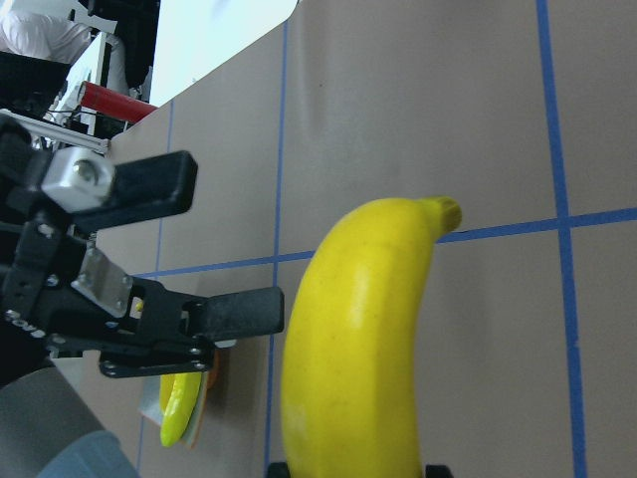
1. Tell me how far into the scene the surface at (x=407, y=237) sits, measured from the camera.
0.150 meters
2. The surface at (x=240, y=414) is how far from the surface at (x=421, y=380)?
0.378 meters
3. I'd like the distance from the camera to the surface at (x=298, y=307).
0.149 meters
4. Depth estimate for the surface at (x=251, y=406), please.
0.744 meters
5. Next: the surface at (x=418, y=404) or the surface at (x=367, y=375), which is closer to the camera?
the surface at (x=367, y=375)
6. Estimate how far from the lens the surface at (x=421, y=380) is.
0.512 meters
